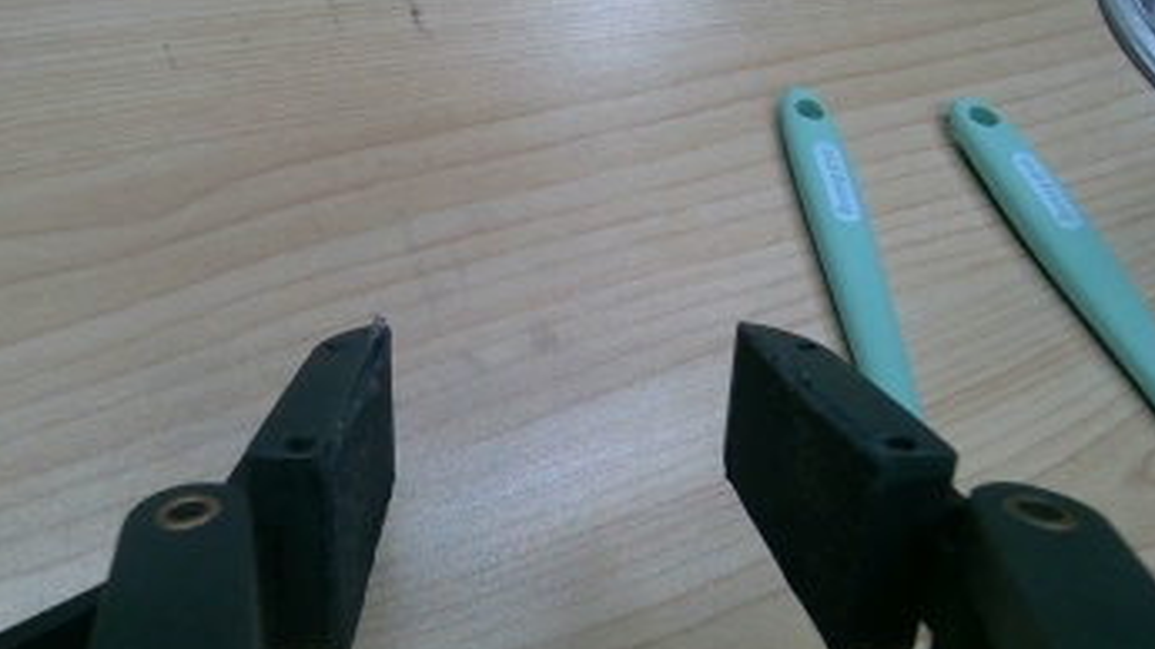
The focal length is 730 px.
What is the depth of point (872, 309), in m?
0.159
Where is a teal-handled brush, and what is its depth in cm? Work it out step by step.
Location: (841, 222)
Edge pixels: (820, 265), (877, 246)
Size in the image = sqrt((877 - 820)^2 + (265 - 246)^2) = 60 px
Real size ≈ 1.4 cm
Depth = focal length * real size / size in the image = 730 * 1.4 / 60 = 17.0 cm
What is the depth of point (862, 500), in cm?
7.0
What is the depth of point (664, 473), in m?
0.143
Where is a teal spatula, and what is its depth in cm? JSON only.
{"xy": [1076, 245], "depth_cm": 17.3}
